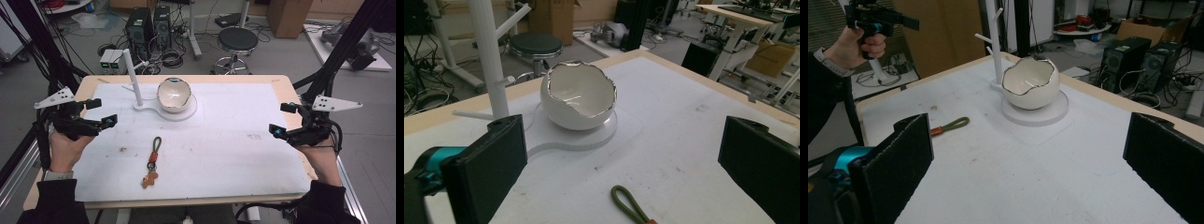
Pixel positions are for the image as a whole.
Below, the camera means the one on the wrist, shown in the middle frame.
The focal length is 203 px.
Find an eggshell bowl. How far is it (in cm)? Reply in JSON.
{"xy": [579, 95], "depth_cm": 40.3}
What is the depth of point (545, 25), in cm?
229.9
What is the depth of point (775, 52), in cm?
265.0
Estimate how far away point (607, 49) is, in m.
2.442
